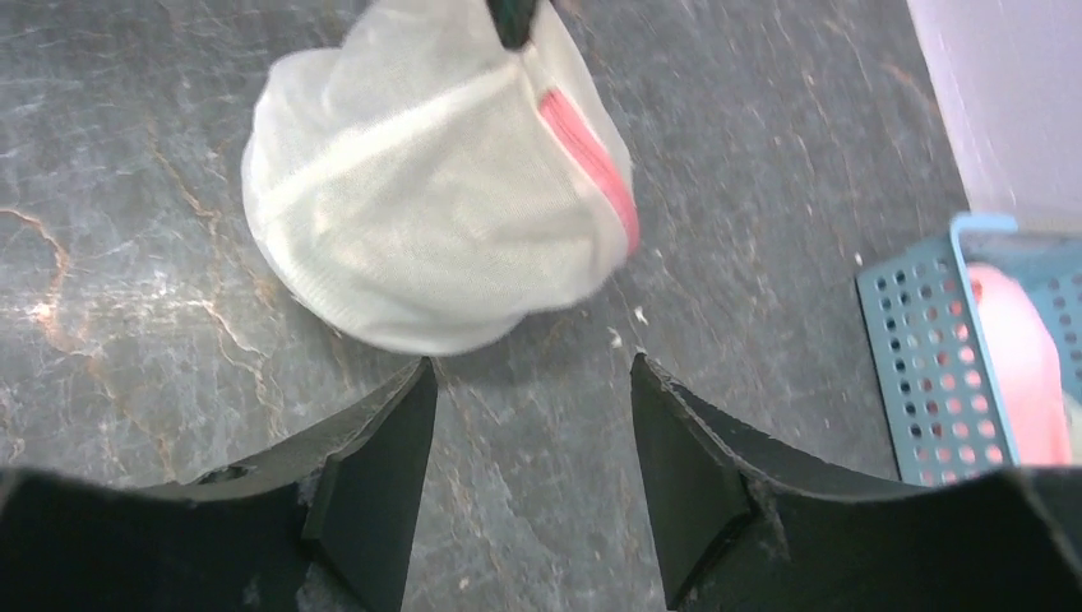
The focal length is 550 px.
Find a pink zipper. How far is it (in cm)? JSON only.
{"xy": [558, 111], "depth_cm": 20.5}
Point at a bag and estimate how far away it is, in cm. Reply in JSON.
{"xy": [438, 162], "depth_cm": 21.9}
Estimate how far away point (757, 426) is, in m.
0.357
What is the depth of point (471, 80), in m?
0.222
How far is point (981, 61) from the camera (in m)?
0.502
